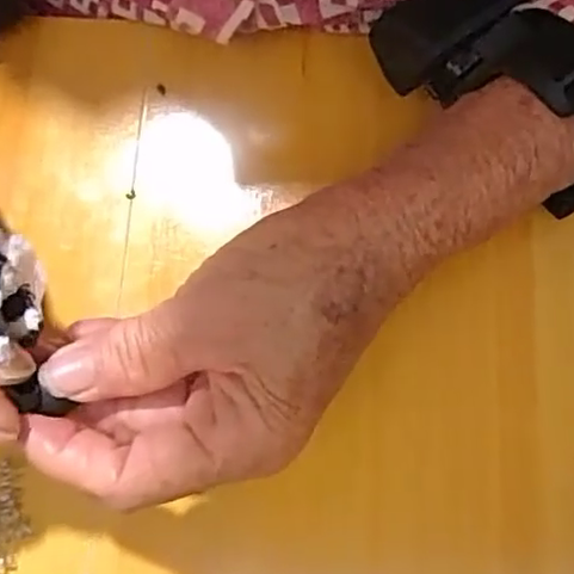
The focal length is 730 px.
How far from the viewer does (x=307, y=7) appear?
286 mm

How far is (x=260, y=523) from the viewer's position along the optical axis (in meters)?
0.28

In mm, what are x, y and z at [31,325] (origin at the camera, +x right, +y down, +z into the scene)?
(-78, 11, 238)

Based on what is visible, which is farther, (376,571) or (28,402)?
(376,571)

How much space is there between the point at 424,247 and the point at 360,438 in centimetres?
9.0

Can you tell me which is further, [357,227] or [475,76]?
[475,76]

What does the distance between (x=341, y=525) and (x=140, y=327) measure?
111 mm

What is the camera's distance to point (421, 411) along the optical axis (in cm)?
28.1

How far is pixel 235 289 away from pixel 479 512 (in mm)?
133

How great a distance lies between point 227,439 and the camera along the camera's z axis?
22.0 cm

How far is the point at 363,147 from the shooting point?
1.016 feet

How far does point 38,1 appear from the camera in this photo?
12.88 inches

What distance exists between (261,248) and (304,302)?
0.068 ft

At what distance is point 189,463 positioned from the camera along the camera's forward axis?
0.22 meters

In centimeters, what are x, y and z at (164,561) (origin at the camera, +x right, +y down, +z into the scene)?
(-4.3, 9.7, 27.5)

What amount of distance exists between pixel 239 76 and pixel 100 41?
61 millimetres

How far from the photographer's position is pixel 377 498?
277 mm

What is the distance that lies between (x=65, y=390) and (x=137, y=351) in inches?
1.01

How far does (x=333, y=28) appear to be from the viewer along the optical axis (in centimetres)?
30.6

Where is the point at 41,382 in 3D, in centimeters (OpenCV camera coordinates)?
(-7.3, 2.8, 23.2)
